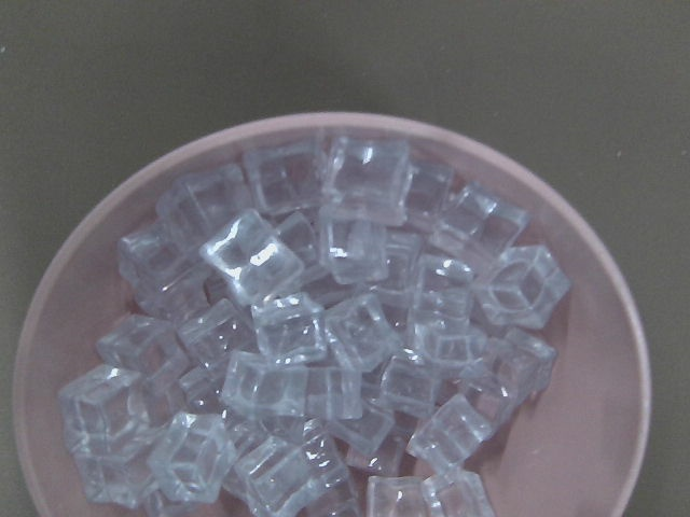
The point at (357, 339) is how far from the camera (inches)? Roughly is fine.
7in
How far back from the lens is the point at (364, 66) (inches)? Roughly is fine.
9in
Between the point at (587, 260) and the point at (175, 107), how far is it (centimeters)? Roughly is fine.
18cm
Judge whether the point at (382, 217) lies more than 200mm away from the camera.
no
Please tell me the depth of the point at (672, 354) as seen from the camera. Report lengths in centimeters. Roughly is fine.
26cm
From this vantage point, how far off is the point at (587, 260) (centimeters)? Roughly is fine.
16cm
